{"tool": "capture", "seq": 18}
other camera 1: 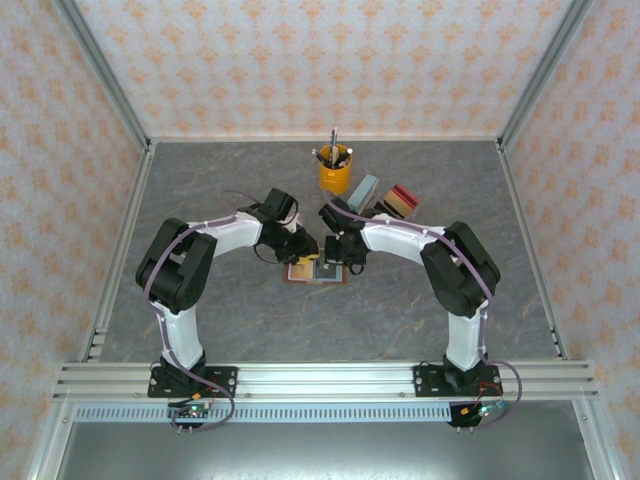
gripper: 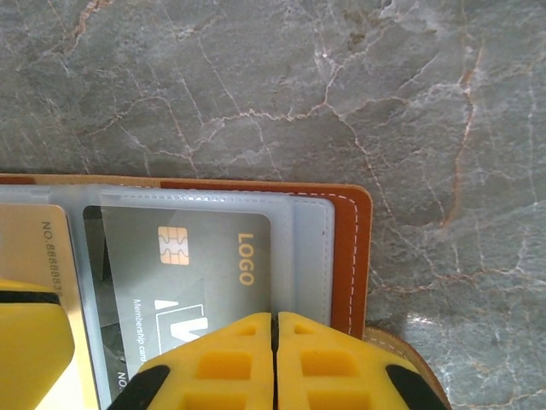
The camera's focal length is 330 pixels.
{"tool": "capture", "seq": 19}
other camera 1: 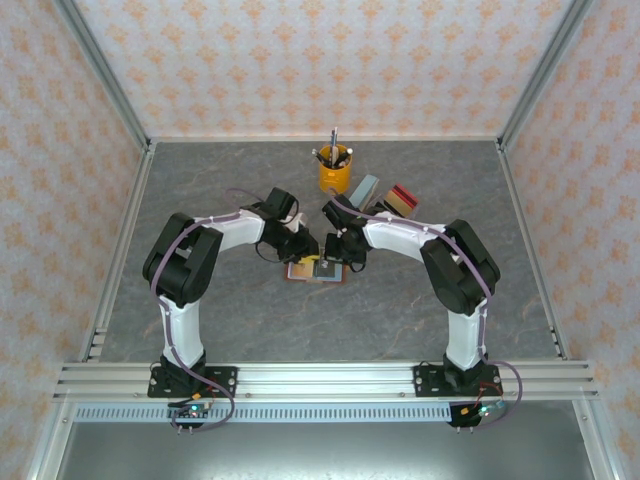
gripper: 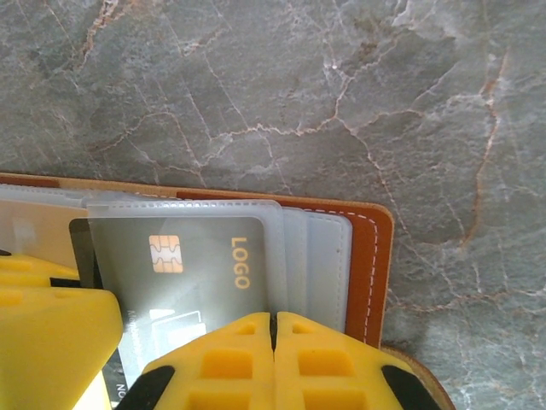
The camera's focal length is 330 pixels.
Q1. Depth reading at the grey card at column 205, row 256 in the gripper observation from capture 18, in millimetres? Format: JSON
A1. {"value_mm": 90}

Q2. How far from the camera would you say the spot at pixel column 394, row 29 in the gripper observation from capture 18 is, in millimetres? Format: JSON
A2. {"value_mm": 76}

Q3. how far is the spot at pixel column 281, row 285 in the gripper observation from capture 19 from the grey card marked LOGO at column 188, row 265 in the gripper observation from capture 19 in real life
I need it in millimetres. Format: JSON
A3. {"value_mm": 26}

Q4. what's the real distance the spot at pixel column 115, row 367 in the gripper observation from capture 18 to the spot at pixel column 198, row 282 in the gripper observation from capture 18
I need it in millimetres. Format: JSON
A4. {"value_mm": 45}

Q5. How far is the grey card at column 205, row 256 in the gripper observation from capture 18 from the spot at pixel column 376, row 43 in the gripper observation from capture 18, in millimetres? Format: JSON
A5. {"value_mm": 68}

